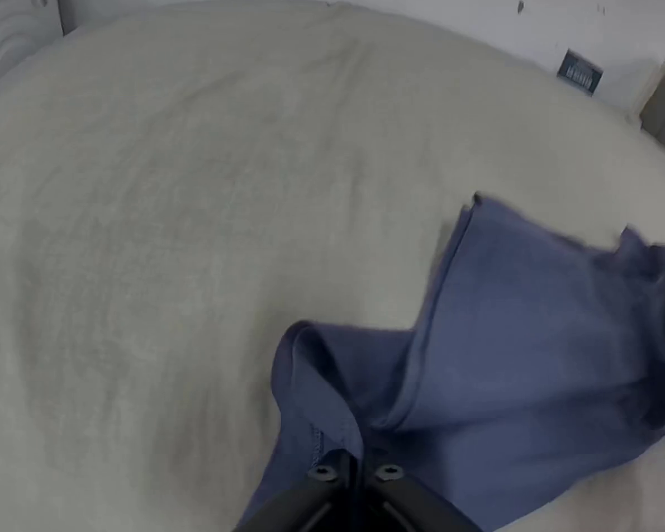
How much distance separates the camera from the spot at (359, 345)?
0.134 m.

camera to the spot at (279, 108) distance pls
0.254 m.

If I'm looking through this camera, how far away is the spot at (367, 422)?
0.117 m.

